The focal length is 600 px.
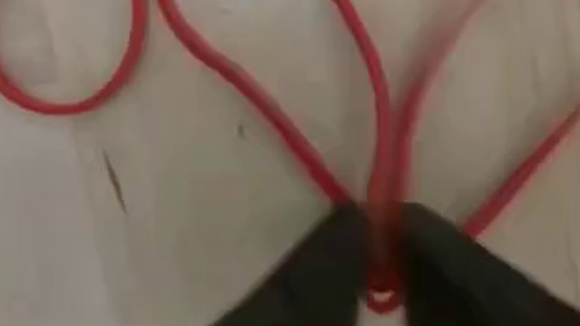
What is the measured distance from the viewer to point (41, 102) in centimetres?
10.8

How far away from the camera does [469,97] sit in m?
0.108

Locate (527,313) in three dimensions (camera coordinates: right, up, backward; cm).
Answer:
(2.6, -1.6, -6.5)

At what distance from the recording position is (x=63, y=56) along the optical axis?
10.7 centimetres

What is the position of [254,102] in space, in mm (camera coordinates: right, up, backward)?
(-6, 11, -108)

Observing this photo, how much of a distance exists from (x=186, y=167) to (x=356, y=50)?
0.037 m

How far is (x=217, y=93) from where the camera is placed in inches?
4.24

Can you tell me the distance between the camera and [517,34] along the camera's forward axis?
0.106 m

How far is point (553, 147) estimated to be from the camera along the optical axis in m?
0.109

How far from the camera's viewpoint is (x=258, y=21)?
0.106m

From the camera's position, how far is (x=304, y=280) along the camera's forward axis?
7.4 cm

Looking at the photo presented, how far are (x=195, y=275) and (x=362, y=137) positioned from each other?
0.130ft

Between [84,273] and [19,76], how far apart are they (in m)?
0.037

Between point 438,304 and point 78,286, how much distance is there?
67mm

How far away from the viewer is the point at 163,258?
11.3 cm

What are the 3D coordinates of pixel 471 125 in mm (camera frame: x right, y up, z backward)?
(34, 7, -109)

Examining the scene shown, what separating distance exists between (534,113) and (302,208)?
4.6 centimetres
